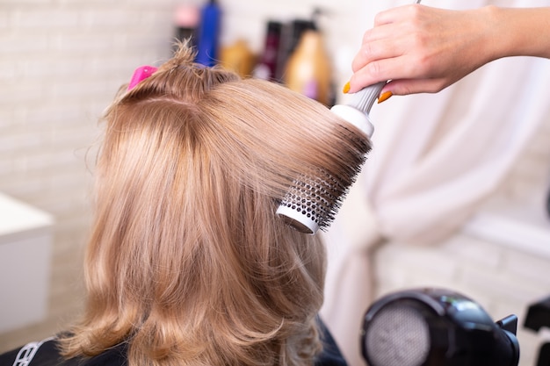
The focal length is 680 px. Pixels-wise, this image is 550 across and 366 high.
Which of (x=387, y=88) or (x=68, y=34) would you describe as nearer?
(x=387, y=88)

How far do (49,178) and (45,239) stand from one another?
61 centimetres

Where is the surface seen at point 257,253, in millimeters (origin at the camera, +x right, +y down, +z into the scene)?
(-22, 89, 855)

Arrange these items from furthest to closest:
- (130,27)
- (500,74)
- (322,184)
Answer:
(130,27) > (500,74) > (322,184)

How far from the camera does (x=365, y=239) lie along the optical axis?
183 cm

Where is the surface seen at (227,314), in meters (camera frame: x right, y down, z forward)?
(-0.06, 0.17, 0.86)

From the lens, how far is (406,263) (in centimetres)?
190

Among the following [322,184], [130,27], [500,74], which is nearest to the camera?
[322,184]

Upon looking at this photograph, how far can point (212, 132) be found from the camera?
2.64 ft

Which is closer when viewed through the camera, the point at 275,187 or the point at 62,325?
the point at 275,187

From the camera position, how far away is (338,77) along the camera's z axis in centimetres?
198

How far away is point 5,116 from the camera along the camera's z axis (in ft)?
5.86

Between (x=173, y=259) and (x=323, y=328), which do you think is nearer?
(x=173, y=259)

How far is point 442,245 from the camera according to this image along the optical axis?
1.82 meters

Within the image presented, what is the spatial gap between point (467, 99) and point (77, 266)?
1.24 metres

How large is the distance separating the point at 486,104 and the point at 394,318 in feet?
3.38

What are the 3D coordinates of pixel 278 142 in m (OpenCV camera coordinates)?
(0.00, -0.05, 0.80)

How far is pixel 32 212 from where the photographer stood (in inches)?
56.6

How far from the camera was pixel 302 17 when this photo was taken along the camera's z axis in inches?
80.9

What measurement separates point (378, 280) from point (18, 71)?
1147 mm

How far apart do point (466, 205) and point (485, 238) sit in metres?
0.11

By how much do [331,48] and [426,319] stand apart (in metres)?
1.40

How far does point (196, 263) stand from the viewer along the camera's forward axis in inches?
33.2
